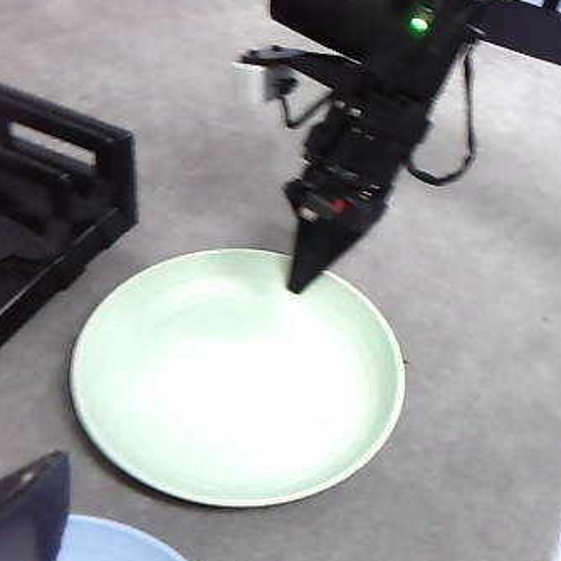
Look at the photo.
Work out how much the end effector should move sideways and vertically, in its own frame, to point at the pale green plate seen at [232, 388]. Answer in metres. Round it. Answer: Move the gripper 0.06 metres to the left and 0.14 metres down.
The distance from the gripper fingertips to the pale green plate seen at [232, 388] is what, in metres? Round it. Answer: Estimated at 0.36 metres.
